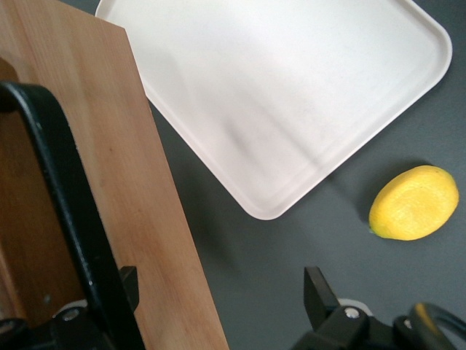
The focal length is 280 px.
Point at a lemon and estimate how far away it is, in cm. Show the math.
Pixel: (413, 205)
Edge pixels: (395, 178), (431, 232)
Span in the image = √((431 − 395)² + (232 − 178)²) = 65 px
Real span ≈ 5.7 cm
Depth = focal length × real span / span in the image = 280 × 5.7 / 65 = 24.6 cm
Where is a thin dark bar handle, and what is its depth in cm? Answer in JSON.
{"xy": [46, 122], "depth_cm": 9.5}
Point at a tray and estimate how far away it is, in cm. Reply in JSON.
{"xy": [275, 87], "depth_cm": 32.1}
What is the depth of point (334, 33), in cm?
28.6
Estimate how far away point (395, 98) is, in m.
0.276
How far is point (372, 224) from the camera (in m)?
0.282
